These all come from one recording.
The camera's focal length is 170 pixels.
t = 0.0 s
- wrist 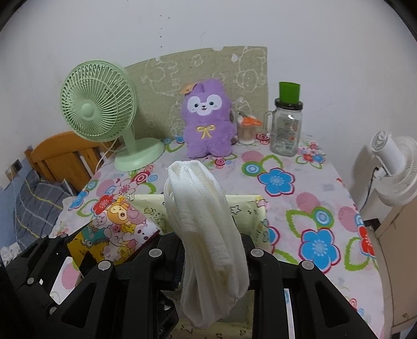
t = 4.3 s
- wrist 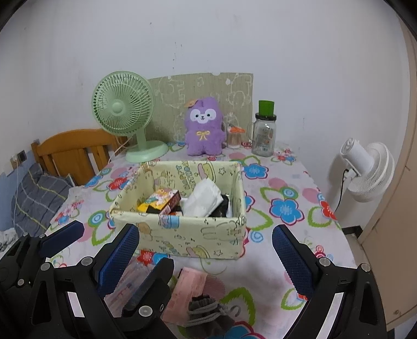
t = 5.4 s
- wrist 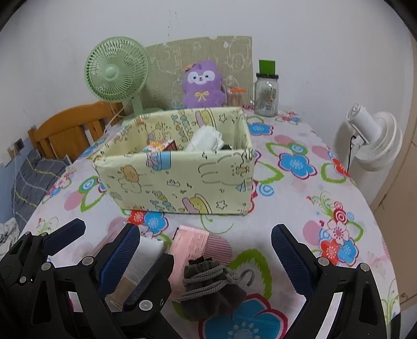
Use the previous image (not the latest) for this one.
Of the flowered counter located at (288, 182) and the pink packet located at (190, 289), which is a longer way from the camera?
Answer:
That would be the flowered counter.
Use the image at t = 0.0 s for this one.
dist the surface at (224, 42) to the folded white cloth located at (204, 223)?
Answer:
Close to 19.4 in.
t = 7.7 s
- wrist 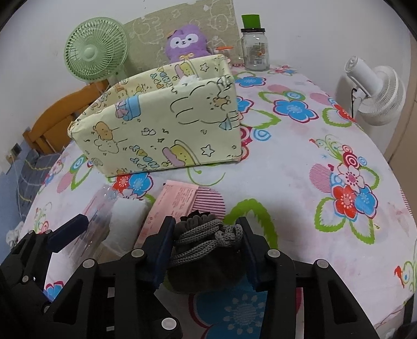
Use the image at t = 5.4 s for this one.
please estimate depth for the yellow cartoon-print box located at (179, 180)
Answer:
Maybe 7.1 in.
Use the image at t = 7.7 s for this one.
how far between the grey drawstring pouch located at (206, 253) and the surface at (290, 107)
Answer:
About 10.7 in apart.
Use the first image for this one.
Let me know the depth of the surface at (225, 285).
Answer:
Roughly 2.3 in.
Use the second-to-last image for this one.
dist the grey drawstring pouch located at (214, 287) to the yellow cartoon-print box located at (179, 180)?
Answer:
~4.5 in
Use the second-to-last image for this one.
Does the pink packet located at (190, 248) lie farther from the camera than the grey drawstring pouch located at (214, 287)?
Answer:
Yes.
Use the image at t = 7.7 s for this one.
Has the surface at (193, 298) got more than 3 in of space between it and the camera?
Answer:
Yes.
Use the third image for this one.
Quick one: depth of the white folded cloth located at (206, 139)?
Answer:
Roughly 9.6 in.
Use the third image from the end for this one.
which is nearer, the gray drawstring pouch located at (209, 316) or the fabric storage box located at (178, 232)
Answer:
The gray drawstring pouch, I think.
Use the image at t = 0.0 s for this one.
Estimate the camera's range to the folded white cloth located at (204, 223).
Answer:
Its depth is about 2.5 in.
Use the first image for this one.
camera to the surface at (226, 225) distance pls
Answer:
Roughly 2.6 in.
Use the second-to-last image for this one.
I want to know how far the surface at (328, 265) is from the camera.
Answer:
Estimated at 2.2 in.
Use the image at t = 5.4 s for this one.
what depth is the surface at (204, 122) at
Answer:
Its depth is about 11.4 in.
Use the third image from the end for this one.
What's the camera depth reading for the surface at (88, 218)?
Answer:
The camera is 12.7 in from the surface at (88, 218).
